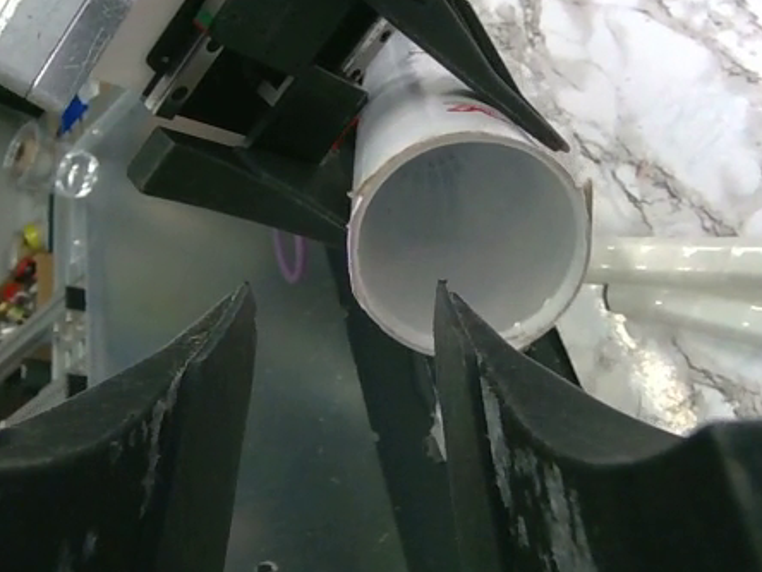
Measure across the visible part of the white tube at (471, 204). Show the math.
Actual size ≈ 6.4 cm
Edges: (353, 193), (587, 215)
Size in the image = √((587 - 353)² + (215 - 193)²) = 235 px
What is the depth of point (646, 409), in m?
0.378
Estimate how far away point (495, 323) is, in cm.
20.0
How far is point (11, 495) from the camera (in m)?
0.047
